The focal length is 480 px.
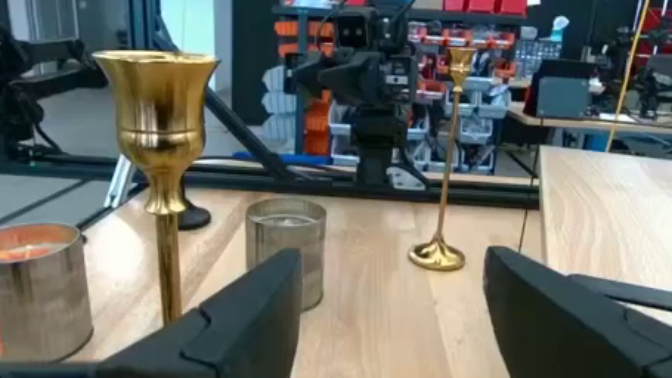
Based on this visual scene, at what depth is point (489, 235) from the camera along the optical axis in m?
0.646

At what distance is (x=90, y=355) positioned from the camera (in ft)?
1.251

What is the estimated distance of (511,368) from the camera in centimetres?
9.3

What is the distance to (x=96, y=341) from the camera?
1.303ft

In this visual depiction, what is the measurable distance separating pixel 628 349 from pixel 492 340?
0.391 meters

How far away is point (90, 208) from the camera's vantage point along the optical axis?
0.687 meters

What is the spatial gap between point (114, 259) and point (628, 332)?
55.4 centimetres

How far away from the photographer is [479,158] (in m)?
2.281

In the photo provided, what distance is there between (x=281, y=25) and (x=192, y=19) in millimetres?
1714

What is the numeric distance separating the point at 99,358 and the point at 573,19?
13.026 ft

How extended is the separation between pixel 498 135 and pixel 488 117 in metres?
0.129

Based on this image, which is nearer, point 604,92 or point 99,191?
point 99,191

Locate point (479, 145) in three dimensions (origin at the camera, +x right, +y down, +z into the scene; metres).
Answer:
(0.679, -0.207, 2.253)

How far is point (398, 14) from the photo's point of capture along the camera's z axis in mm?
599

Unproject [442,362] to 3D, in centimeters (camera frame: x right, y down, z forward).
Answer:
(8.7, 14.2, 39.0)

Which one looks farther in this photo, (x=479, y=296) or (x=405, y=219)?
(x=405, y=219)

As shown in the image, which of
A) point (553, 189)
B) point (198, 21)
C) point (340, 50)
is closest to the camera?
point (553, 189)

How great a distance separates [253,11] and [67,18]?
6.460ft

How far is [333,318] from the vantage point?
44.3 centimetres

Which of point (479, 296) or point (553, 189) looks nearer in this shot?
point (553, 189)

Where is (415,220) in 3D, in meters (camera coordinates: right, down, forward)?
(0.115, 0.046, 0.688)

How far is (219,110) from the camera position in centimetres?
73.4

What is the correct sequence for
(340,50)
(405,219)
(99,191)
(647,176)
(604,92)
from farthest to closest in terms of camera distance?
(604,92) → (99,191) → (405,219) → (340,50) → (647,176)
